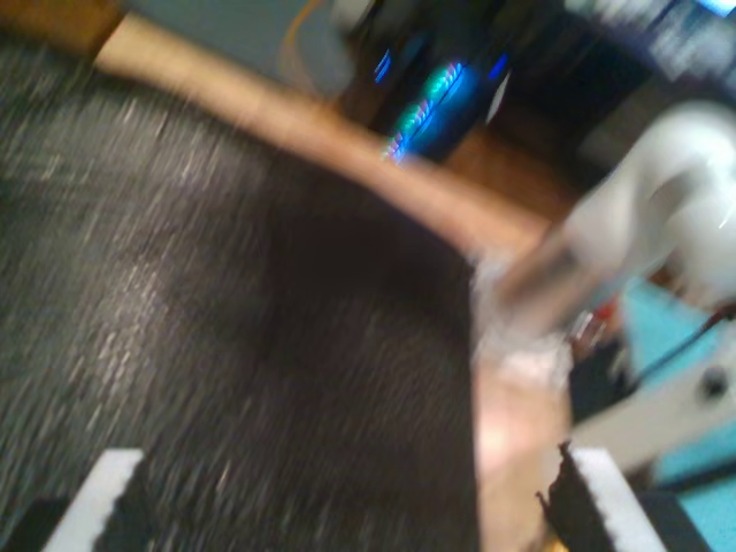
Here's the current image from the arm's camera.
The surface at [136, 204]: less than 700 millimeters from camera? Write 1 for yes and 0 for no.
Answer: 1
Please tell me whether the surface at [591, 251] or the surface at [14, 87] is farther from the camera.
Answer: The surface at [591, 251].
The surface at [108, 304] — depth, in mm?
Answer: About 451 millimeters.
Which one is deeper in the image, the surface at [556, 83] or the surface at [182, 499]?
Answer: The surface at [556, 83].
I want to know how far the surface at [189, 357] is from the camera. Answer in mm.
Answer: About 458 millimeters.
